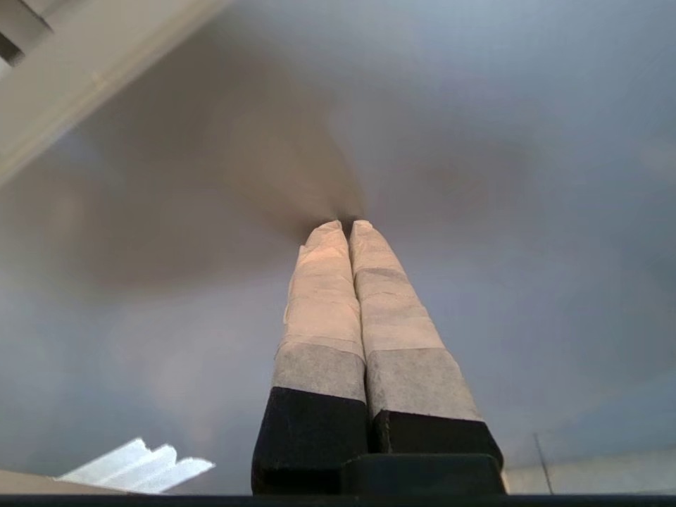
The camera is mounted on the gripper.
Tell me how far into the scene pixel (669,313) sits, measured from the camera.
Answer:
Depth: 43.4 cm.
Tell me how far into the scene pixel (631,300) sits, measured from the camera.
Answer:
Depth: 41.1 cm.
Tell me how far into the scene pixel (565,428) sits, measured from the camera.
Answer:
Depth: 67.7 cm.
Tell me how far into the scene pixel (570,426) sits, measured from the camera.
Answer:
Depth: 67.3 cm.
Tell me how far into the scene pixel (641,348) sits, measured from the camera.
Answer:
Depth: 49.0 cm.
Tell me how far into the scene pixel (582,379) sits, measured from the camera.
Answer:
Depth: 54.2 cm.
